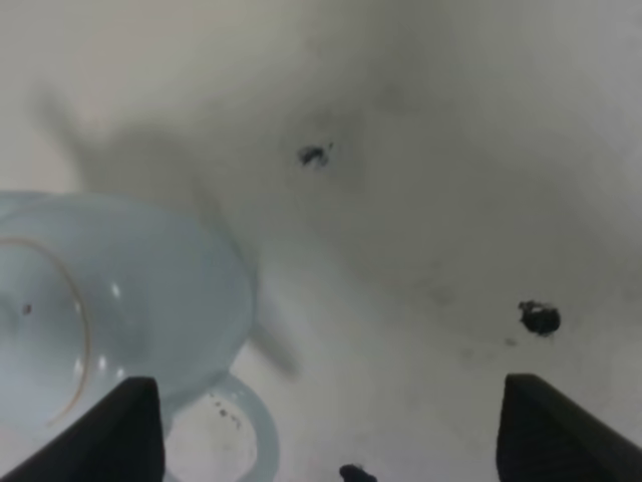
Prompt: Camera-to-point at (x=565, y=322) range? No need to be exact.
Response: Approx. 0.17 meters

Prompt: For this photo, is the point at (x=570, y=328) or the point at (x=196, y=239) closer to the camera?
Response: The point at (x=570, y=328)

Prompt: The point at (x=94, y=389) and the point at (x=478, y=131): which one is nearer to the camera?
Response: The point at (x=94, y=389)

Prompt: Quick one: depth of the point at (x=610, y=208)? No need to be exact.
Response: Approx. 0.16 meters

